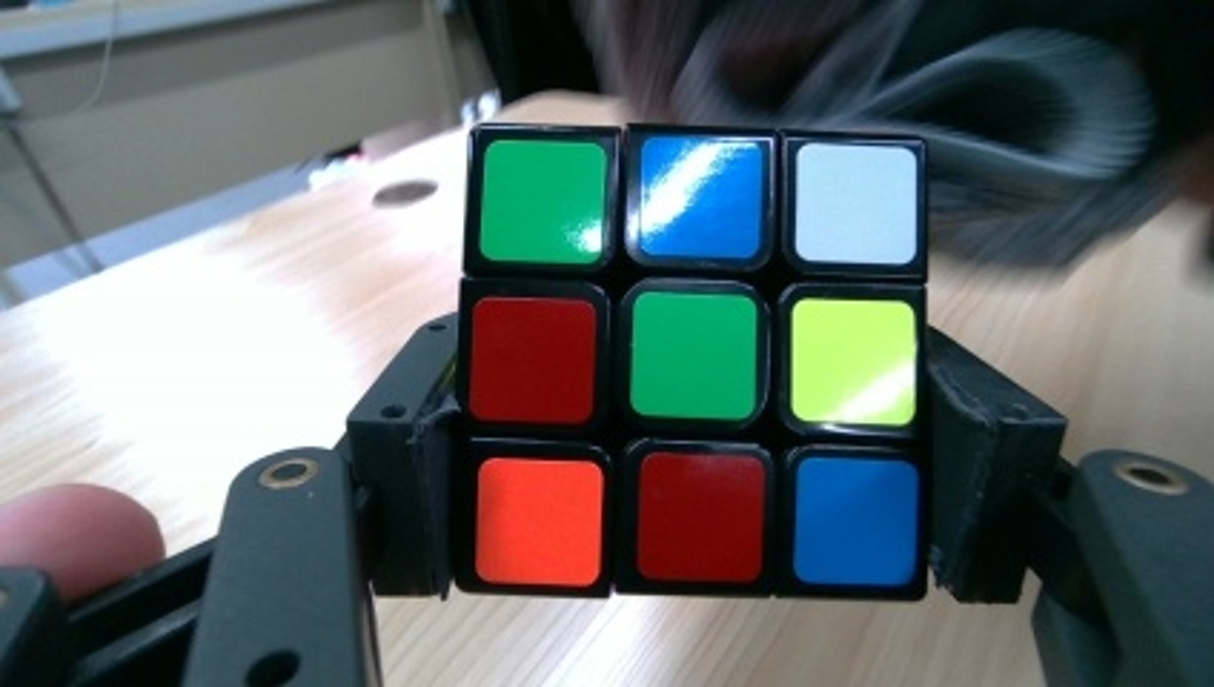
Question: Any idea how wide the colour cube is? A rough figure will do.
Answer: 59mm.

